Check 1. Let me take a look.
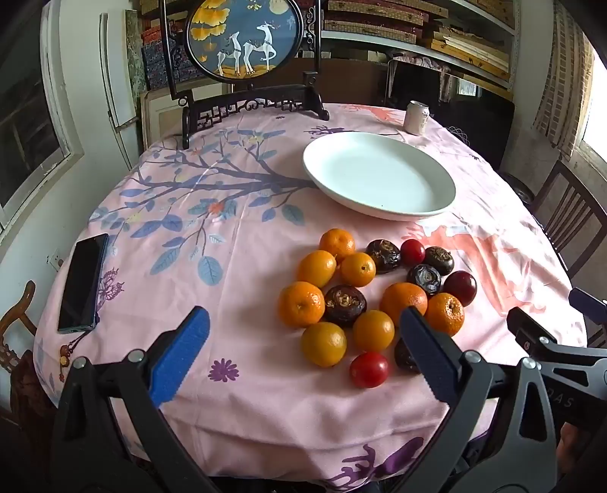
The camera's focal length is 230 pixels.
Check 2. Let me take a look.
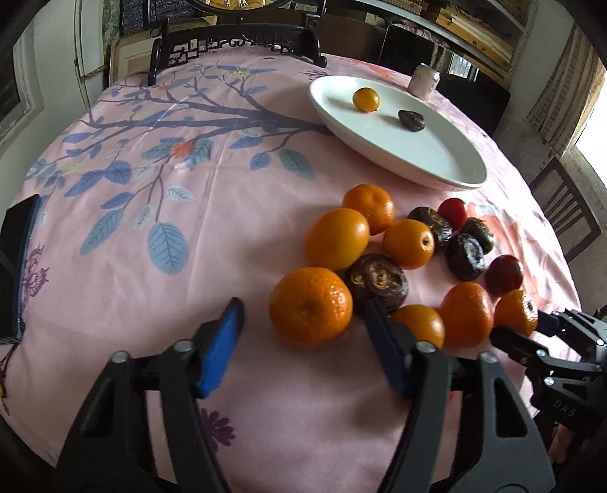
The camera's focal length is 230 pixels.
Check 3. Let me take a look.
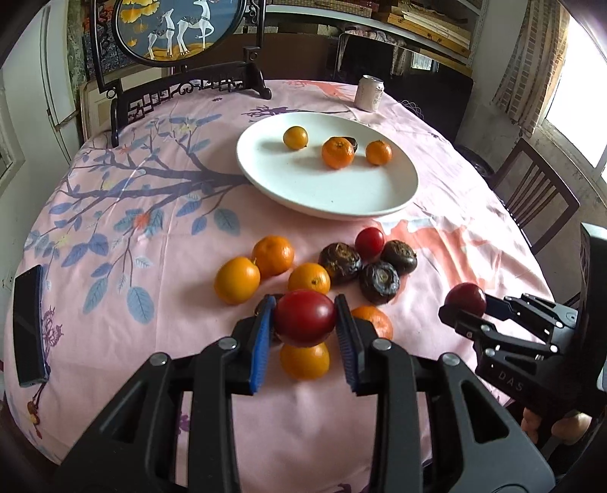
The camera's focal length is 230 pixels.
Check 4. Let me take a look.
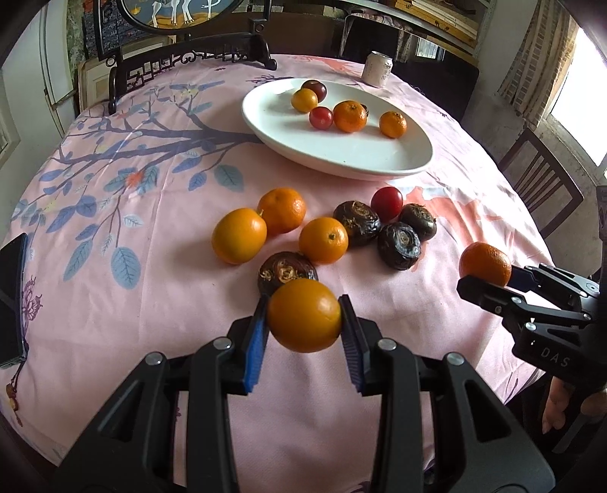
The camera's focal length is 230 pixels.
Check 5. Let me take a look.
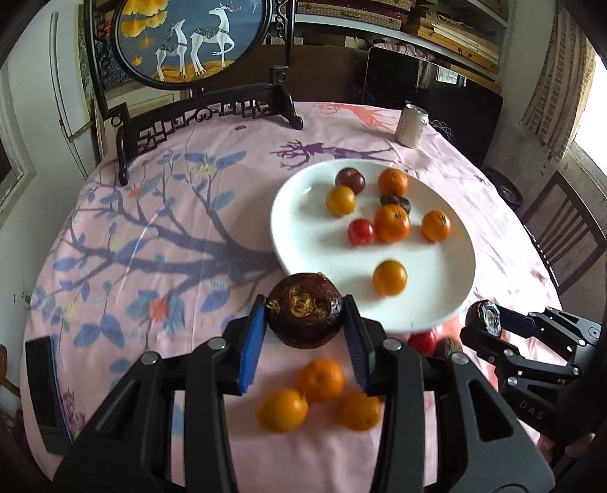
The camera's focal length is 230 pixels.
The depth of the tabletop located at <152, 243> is 25.2 centimetres.
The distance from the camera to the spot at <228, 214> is 28.6 centimetres.
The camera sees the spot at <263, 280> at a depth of 23.4 centimetres.
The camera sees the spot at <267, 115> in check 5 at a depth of 47.9 centimetres.
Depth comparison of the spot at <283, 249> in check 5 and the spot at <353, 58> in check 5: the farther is the spot at <353, 58> in check 5.
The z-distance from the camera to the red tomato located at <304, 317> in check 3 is 10.2 centimetres.
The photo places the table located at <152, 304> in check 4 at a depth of 13.8 centimetres.
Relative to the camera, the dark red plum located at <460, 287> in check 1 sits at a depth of 19.7 centimetres.
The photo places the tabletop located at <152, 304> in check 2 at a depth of 11.2 centimetres.
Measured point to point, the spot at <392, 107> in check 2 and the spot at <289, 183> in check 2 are 26.1 centimetres apart.
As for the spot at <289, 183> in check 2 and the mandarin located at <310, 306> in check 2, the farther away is the spot at <289, 183> in check 2.
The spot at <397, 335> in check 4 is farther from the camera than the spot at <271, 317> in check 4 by 5.3 centimetres.
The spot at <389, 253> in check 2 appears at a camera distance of 14.5 centimetres.
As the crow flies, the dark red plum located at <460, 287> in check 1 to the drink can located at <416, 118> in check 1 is 50.6 centimetres.
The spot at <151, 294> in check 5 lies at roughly 20.9 centimetres from the camera.
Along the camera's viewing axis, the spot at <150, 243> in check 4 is 16.3 centimetres out.
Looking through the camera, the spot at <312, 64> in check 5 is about 87.6 centimetres away.
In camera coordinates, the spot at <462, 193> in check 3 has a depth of 34.0 centimetres.
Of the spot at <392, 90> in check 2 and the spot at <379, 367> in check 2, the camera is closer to the spot at <379, 367> in check 2.
